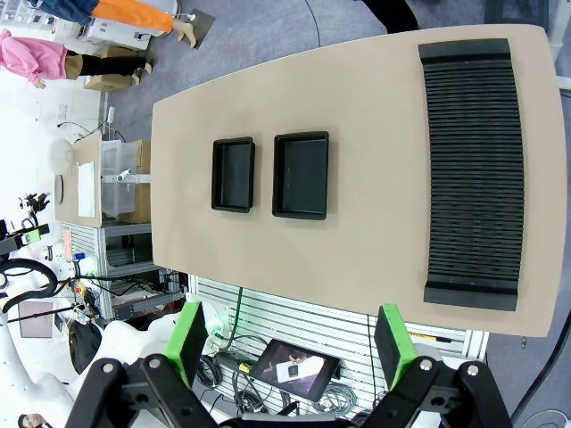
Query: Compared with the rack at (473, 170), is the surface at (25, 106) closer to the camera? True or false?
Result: False
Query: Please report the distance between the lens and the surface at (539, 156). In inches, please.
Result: 16.8 in
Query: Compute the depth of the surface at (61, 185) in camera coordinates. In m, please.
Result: 2.161 m
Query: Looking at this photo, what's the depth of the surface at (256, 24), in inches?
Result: 71.5 in
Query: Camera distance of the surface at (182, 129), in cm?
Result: 96.3 cm
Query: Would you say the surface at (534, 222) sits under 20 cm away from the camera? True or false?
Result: False
